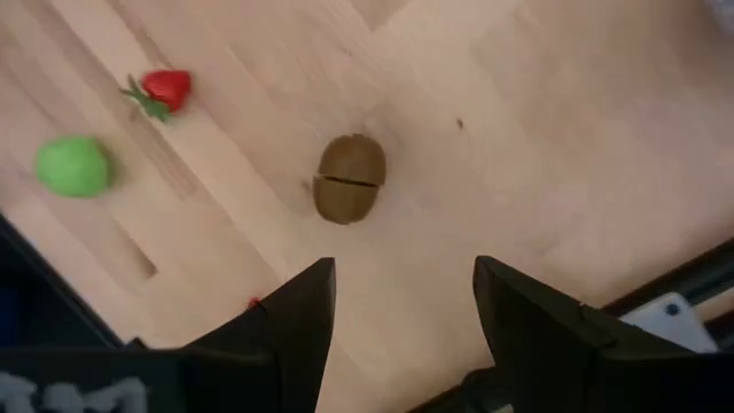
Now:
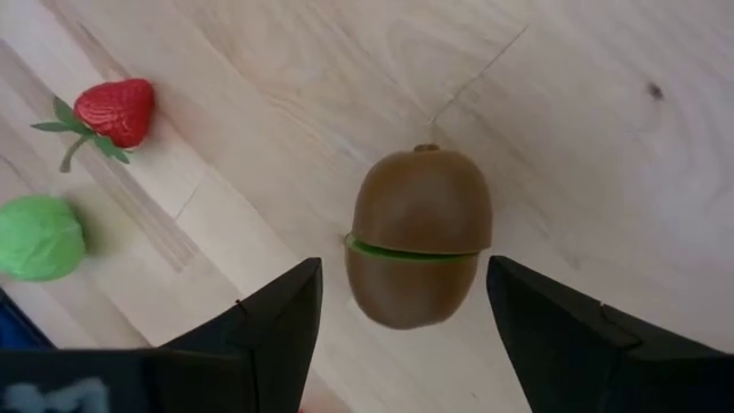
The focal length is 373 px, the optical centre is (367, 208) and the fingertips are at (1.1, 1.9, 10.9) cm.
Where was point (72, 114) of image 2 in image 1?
[141, 86]
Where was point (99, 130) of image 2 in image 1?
[161, 99]
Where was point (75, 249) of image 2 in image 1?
[99, 180]
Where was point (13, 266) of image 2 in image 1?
[63, 184]
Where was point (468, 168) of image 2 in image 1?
[377, 148]
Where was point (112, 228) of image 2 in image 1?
[133, 168]
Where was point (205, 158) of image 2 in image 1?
[221, 127]
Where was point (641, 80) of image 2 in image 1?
[455, 118]
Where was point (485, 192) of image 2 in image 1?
[384, 160]
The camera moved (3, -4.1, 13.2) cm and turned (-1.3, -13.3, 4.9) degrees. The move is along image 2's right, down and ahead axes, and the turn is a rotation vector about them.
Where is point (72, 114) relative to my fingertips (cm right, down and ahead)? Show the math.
Match in image 1: (141, 86)
Lens distortion: small
With the camera's turn undone = (141, 86) rotated by (1.3, 13.3, -4.9) degrees = (237, 104)
Shift in x = 237 - 72 = 165 px
Pixels from centre = 237 - 367 = -130 px
Depth = (focal length × move right - pixels from centre × move ahead) / shift = (373 × 3 - (-130) × 13.2) / 165 = (1119 - (-1716)) / 165 = 2835 / 165 = 17.2 cm
Right of the camera ≈ -13.8 cm
Down from the camera ≈ -4.4 cm
From the fingertips = (right, down, depth) - fingertips = (-13.8, -4.4, 17.2) - (1.1, 1.9, 10.9) = (-14.9, -6.3, 6.3) cm
If I closed now, would that point be between the fingertips? no
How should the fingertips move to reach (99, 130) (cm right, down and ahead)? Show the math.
Match in image 1: (161, 99)
Lens distortion: small
With the camera's turn undone = (161, 99) rotated by (1.3, 13.3, -4.9) degrees = (254, 113)
Shift in x = 254 - 99 = 155 px
Pixels from centre = 254 - 367 = -113 px
Depth = (focal length × move right - pixels from centre × move ahead) / shift = (373 × 3 - (-113) × 13.2) / 155 = (1119 - (-1491.6)) / 155 = 2610.6 / 155 = 16.8 cm
Right of the camera ≈ -12.3 cm
Down from the camera ≈ -3.6 cm
From the fingertips = (right, down, depth) - fingertips = (-12.3, -3.6, 16.8) - (1.1, 1.9, 10.9) = (-13.4, -5.5, 5.9) cm
If I closed now, would that point be between the fingertips? no
